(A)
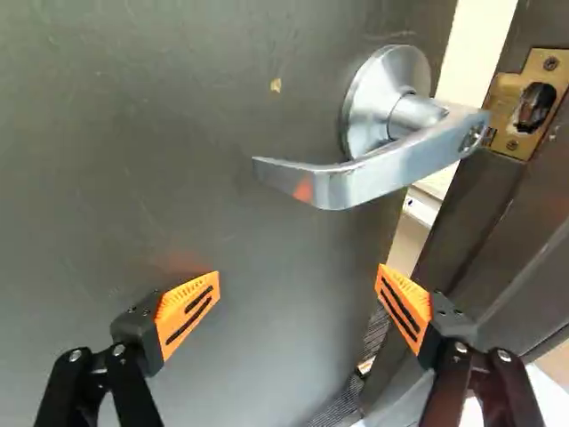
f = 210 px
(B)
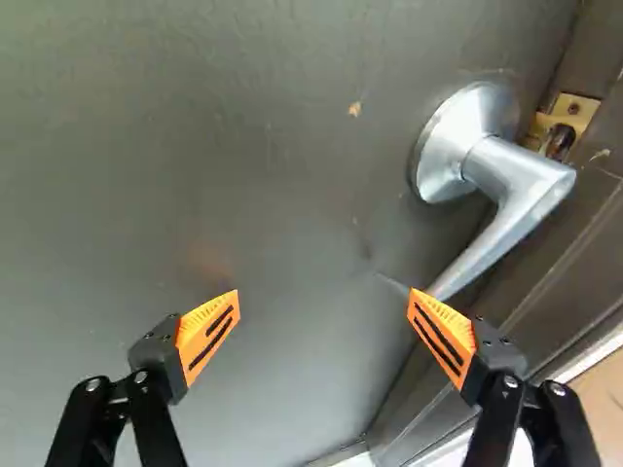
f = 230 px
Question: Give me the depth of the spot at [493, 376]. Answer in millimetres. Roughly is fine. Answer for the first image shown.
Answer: Looks like 93 mm.

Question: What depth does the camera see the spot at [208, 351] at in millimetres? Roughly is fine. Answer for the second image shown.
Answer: Close to 148 mm.

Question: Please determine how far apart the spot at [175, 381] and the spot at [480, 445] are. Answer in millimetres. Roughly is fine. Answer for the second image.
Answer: I get 133 mm.

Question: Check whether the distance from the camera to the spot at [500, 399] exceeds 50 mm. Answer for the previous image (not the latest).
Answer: yes

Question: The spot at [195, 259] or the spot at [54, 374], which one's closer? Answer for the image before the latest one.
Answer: Pretty sure it's the spot at [54, 374].

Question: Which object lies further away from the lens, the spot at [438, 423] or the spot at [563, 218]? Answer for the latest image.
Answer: The spot at [438, 423] is deeper.

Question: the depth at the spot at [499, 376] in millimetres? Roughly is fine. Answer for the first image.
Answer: I'd estimate 89 mm.

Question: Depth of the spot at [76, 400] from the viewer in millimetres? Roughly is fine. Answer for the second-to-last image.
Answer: 79 mm from the camera.

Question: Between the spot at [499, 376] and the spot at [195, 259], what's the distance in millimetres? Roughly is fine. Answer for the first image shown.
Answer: Looks like 203 mm.

